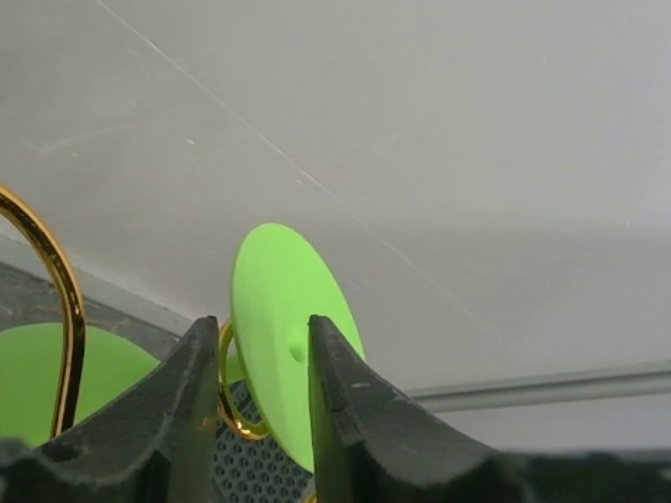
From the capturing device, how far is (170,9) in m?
0.279

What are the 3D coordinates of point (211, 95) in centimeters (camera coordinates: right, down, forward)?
(-6.8, -8.5, 33.1)

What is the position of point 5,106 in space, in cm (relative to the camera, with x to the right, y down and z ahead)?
(-18.9, -8.3, 33.5)

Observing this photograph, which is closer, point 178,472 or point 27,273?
point 178,472

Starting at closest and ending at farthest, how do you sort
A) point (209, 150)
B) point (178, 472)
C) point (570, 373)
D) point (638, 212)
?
point (178, 472) < point (209, 150) < point (638, 212) < point (570, 373)

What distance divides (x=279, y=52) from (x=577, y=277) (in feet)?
1.109

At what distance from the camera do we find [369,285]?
54.6 centimetres

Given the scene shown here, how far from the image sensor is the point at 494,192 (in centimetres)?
41.6

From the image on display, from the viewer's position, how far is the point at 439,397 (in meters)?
0.842

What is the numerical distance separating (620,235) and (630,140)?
0.114m

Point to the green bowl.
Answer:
(3, 382)

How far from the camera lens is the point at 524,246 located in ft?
1.581

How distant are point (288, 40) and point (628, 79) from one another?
173 millimetres

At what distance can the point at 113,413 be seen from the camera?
0.284ft

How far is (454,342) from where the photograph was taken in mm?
674

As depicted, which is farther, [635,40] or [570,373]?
[570,373]

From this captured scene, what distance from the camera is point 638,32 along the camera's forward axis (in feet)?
0.980

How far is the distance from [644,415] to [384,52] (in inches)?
23.66
